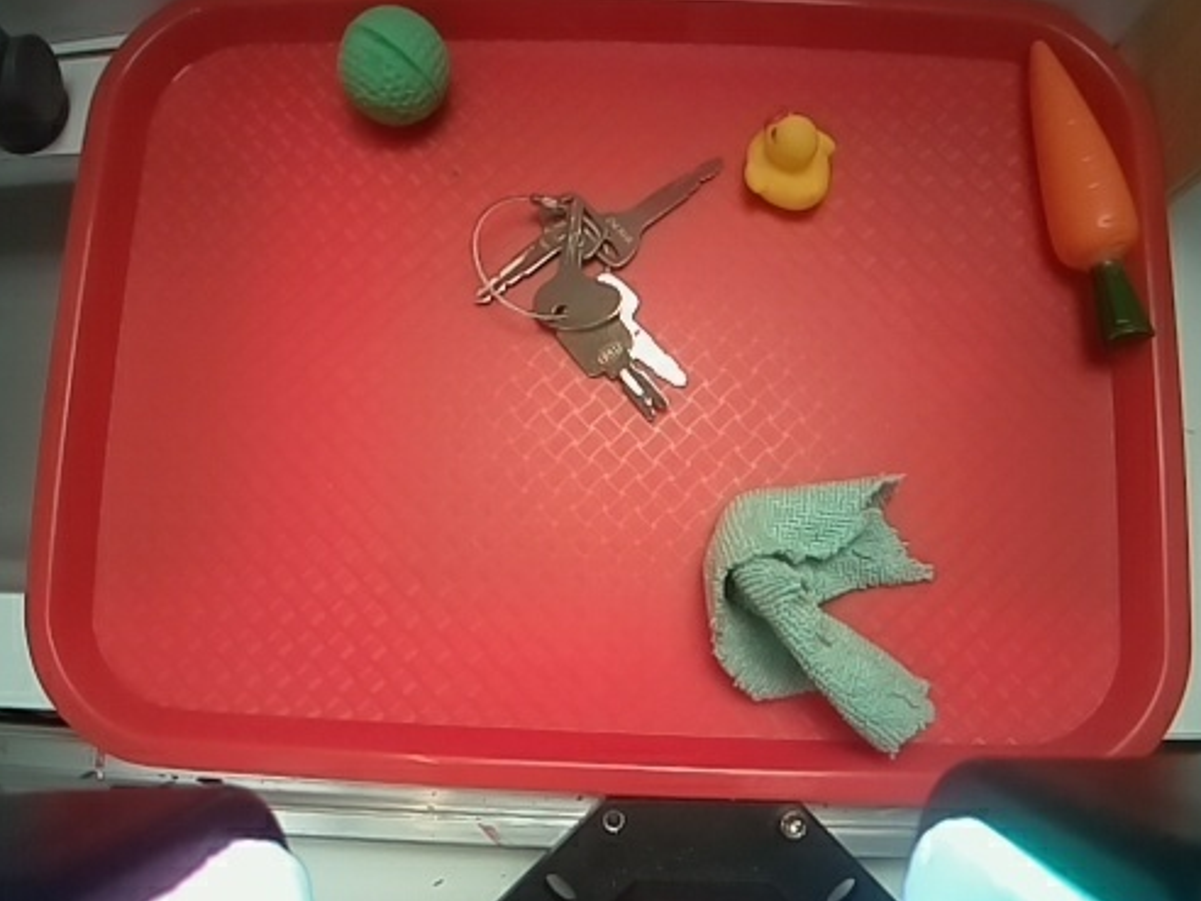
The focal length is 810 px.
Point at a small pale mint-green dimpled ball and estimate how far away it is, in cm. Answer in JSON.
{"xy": [394, 67], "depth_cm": 29.7}
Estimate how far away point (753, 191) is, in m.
0.310
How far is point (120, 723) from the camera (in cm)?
28.5
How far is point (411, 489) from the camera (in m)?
0.306
